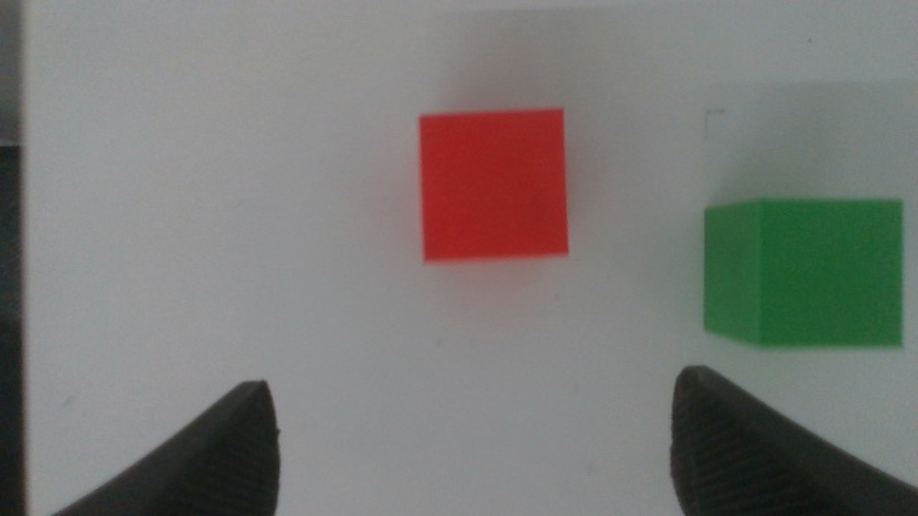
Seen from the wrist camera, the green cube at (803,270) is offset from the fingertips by 112 mm right.
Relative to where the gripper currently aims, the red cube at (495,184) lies 8 mm right and 13 mm up.
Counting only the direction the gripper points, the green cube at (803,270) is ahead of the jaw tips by 102 mm.
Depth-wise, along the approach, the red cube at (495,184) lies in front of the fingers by 113 mm.
